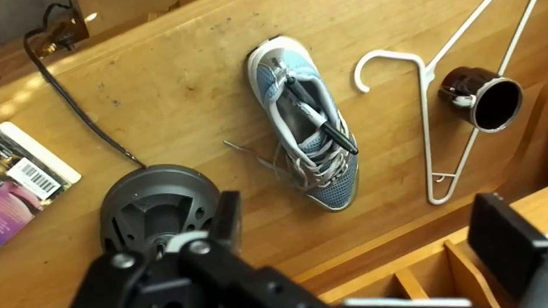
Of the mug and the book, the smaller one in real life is the mug.
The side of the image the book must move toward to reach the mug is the right.
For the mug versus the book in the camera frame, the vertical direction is up.
